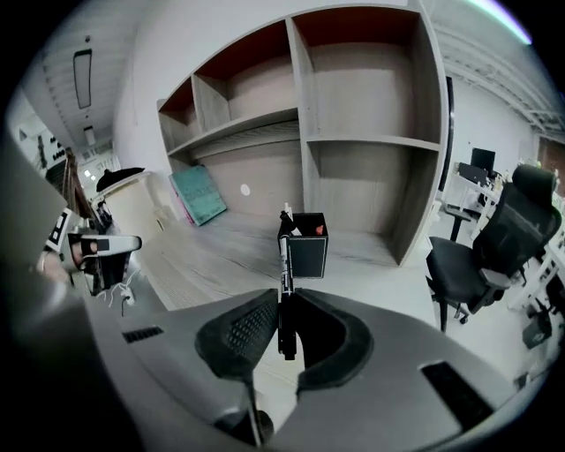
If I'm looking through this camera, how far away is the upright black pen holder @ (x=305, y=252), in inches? 9.3 inches
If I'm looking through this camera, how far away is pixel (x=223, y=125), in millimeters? 272 millimeters
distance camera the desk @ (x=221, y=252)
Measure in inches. 14.9 inches
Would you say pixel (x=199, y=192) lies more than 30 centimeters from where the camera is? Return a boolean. True
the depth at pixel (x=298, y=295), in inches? 3.9 inches
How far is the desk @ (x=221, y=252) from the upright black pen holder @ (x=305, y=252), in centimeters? 27.4 centimeters
